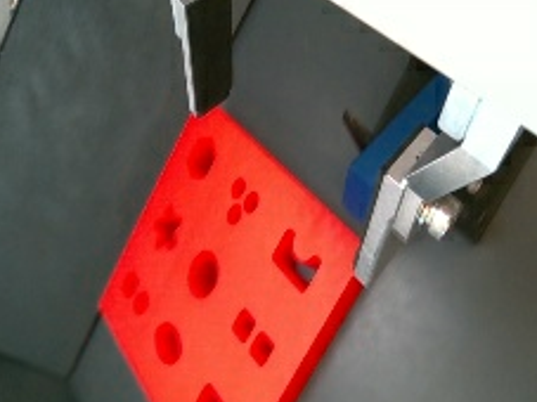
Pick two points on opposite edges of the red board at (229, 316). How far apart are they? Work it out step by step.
True span ≈ 24.2 cm
Endpoints: (124, 254), (313, 366)
Span in the image = √((313 − 124)² + (366 − 254)²) = 220 px
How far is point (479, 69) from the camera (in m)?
0.07
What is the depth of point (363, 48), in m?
0.38
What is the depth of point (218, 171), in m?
0.39
